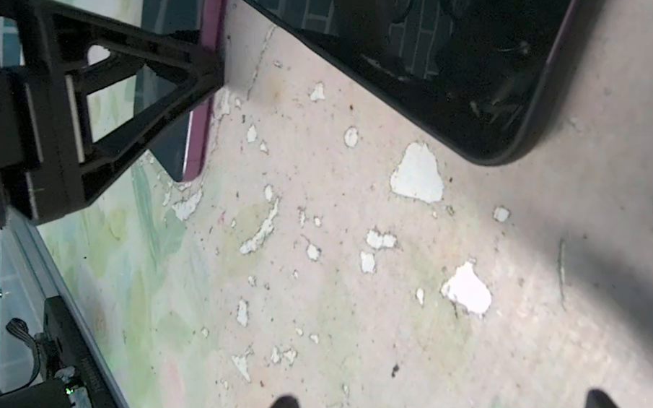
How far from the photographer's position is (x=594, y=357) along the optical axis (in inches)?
4.41

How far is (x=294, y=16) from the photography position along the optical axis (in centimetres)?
17.0

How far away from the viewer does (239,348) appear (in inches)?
9.85

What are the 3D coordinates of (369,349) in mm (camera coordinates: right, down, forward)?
(17, 47, 177)

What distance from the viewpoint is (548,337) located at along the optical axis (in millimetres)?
121

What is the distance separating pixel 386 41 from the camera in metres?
0.138

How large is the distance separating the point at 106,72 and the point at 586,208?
0.626ft

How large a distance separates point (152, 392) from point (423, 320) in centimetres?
23.8

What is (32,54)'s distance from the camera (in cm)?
16.6

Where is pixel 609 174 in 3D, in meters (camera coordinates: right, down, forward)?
(0.066, -0.006, 0.102)

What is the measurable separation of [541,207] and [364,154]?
0.066 metres

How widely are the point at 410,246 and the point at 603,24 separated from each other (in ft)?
0.277

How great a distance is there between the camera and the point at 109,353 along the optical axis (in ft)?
1.306

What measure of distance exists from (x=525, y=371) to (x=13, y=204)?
160 mm

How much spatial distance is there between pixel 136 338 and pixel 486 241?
281 mm

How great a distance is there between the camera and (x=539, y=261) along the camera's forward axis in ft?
0.393

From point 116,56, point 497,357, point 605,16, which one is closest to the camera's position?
point 605,16

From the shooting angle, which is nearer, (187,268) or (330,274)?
(330,274)

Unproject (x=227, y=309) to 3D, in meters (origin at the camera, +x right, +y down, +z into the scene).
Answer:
(-0.043, 0.045, 0.255)

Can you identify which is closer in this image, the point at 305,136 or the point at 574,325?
the point at 574,325

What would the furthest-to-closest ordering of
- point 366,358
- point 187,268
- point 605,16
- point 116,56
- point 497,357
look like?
point 187,268 > point 116,56 > point 366,358 > point 497,357 > point 605,16

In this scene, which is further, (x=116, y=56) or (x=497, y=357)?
(x=116, y=56)

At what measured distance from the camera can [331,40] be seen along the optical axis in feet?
0.512
